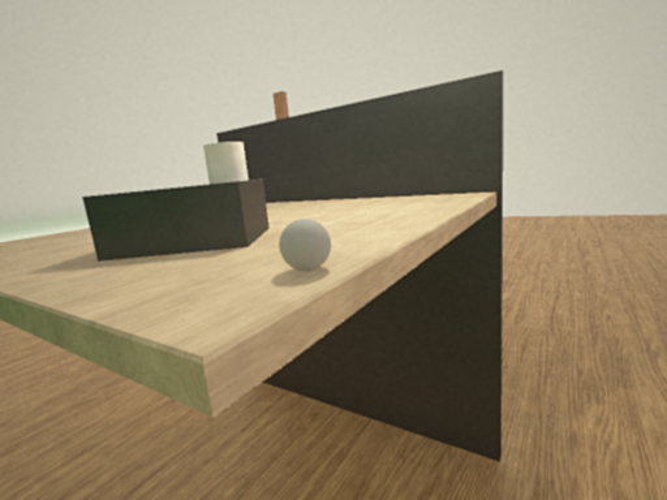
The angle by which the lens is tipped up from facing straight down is 78°.
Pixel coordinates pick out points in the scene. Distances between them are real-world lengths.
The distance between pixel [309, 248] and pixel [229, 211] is 16.8 cm.
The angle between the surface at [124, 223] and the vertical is 0°.
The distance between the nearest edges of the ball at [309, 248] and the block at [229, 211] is 12.1 cm.
